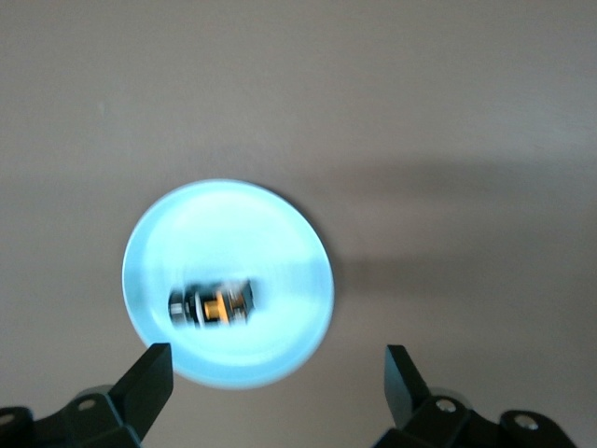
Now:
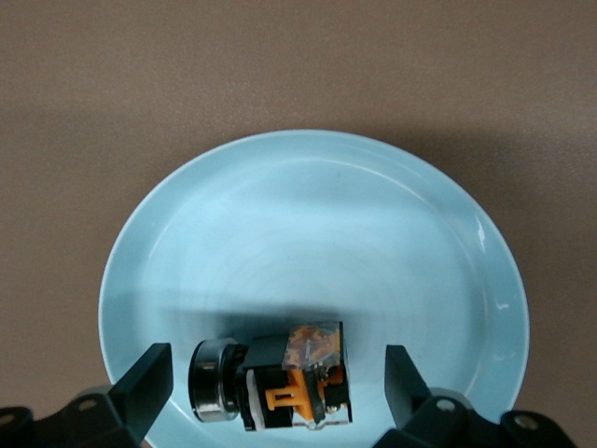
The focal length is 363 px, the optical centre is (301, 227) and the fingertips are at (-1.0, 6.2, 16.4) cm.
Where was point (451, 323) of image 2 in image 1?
[303, 278]
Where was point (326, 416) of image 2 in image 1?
[234, 321]
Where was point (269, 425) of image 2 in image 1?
[207, 326]
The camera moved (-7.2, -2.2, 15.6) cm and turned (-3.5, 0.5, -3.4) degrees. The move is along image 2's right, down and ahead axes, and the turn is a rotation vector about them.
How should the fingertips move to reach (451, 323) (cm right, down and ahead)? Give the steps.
Same point in image 1: (303, 278)
Lens distortion: small
Without the rotation = (303, 278) rotated by (3.5, -0.5, 3.4) degrees = (297, 256)
Parallax in x = 297 - 451 = -154 px
Pixels from centre = 297 - 301 = -4 px
Depth = (focal length × move right - pixels from centre × move ahead) / parallax = (363 × (-7.2) - (-4) × 15.6) / (-154) = (-2613.6 - (-62.4)) / (-154) = -2551.2 / (-154) = 16.6 cm
Right of the camera = (x - centre x) × depth / focal length = (451 - 301) × 16.6 / 363 = 6.9 cm
Down from the camera = (y - centre y) × depth / focal length = (323 - 227) × 16.6 / 363 = 4.4 cm
Offset = (right, down, depth) - fingertips = (6.9, 4.4, 16.6) - (-1.0, 6.2, 16.4) = (7.9, -1.8, 0.2) cm
Between the fingers? no
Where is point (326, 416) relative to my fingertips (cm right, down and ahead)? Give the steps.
Same point in image 1: (234, 321)
Lens distortion: small
Without the rotation = (234, 321) rotated by (3.5, -0.5, 3.4) degrees = (227, 294)
Parallax in y = 294 - 416 = -122 px
Pixels from centre = 294 - 227 = 67 px
Depth = (focal length × move down - pixels from centre × move ahead) / parallax = (363 × (-2.2) - 67 × 15.6) / (-122) = (-798.6 - 1045.2) / (-122) = -1843.8 / (-122) = 15.1 cm
Right of the camera = (x - centre x) × depth / focal length = (326 - 301) × 15.1 / 363 = 1.0 cm
Down from the camera = (y - centre y) × depth / focal length = (416 - 227) × 15.1 / 363 = 7.9 cm
Offset = (right, down, depth) - fingertips = (1.0, 7.9, 15.1) - (-1.0, 6.2, 16.4) = (2.0, 1.7, -1.3) cm
Between the fingers? maybe
